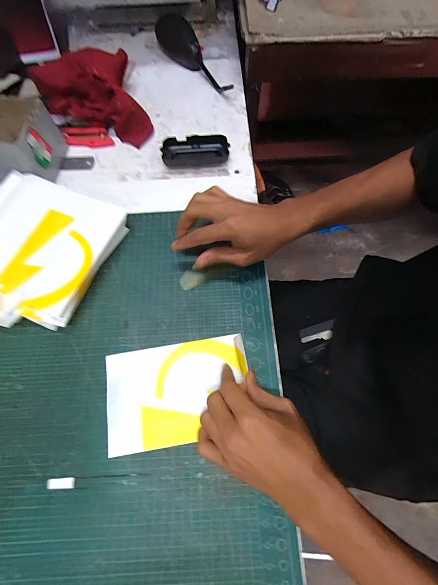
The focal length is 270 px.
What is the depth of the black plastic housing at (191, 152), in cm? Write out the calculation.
Opposite edges: (161, 153), (229, 150)
Real span ~ 11.6 cm
Span in pixels = sqrt((229 - 161)**2 + (153 - 150)**2) = 68 px
Depth = focal length * real span / span in pixels = 270 * 11.6 / 68 = 46.1 cm
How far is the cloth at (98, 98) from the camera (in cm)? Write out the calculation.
Opposite edges: (28, 69), (151, 135)
Real span ~ 25.3 cm
Span in pixels = sqrt((151 - 28)**2 + (135 - 69)**2) = 140 px
Depth = focal length * real span / span in pixels = 270 * 25.3 / 140 = 48.8 cm
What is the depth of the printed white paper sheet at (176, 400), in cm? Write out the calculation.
Opposite edges: (106, 396), (247, 372)
Real span ~ 17.7 cm
Span in pixels = sqrt((247 - 106)**2 + (396 - 372)**2) = 143 px
Depth = focal length * real span / span in pixels = 270 * 17.7 / 143 = 33.4 cm
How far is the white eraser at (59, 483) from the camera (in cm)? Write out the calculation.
Opposite edges: (46, 484), (75, 483)
Real span ~ 3.2 cm
Span in pixels = sqrt((75 - 46)**2 + (484 - 483)**2) = 29 px
Depth = focal length * real span / span in pixels = 270 * 3.2 / 29 = 29.8 cm
